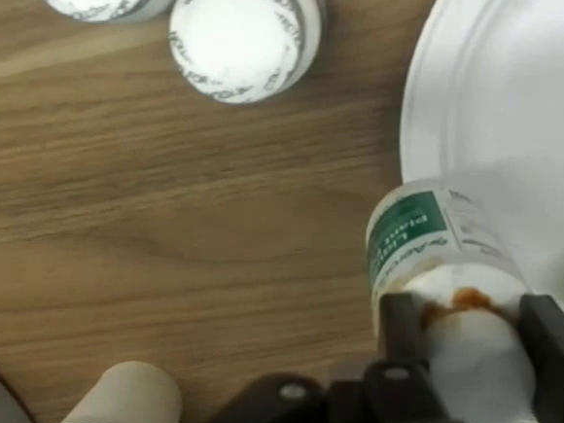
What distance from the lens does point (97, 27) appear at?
1.008 feet

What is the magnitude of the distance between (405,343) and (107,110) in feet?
0.718

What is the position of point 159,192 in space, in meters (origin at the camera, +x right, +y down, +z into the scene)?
(-0.055, -0.009, 0.331)

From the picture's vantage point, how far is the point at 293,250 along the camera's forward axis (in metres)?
0.333

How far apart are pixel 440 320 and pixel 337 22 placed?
0.166 metres

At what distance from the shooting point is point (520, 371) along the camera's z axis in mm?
152

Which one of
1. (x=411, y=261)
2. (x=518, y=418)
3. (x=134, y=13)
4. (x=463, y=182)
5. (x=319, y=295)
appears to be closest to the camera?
(x=518, y=418)

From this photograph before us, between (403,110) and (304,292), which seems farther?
(304,292)

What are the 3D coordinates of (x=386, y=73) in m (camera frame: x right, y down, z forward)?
(0.044, -0.057, 0.296)

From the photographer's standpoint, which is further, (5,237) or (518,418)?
(5,237)

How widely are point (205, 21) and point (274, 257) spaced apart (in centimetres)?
14.4

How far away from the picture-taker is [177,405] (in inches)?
14.42

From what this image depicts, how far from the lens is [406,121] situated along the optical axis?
0.280 metres

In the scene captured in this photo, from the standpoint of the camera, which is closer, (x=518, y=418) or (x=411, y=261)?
(x=518, y=418)

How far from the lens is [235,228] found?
333mm

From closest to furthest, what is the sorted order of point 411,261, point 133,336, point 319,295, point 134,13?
point 411,261
point 134,13
point 319,295
point 133,336

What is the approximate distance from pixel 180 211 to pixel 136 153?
1.28 inches

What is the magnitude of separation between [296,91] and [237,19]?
9.3 centimetres

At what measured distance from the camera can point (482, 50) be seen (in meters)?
0.277

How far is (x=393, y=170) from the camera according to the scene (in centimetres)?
31.1

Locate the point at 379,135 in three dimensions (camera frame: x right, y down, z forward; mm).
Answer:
(42, -33, 306)

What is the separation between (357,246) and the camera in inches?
12.87

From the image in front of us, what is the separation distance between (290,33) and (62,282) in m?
0.201
